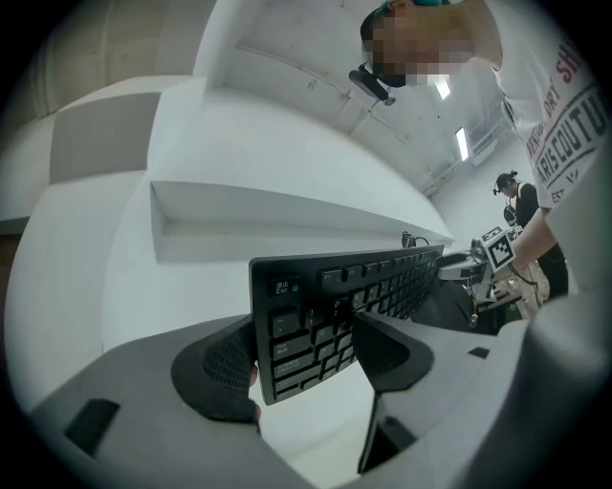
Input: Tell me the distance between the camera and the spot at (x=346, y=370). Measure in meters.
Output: Approximately 0.377 meters
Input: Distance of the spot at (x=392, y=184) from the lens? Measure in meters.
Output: Approximately 1.171 meters
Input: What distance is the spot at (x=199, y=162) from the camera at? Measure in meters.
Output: Approximately 0.299 meters
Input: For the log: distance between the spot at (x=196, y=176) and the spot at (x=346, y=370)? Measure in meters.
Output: Approximately 0.716 meters
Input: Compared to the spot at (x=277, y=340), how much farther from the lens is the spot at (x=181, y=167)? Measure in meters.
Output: Approximately 0.198 meters
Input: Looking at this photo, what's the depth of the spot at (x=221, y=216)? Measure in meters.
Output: Approximately 0.417 meters
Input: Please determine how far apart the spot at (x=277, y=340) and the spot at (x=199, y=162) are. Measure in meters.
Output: Approximately 0.441 meters
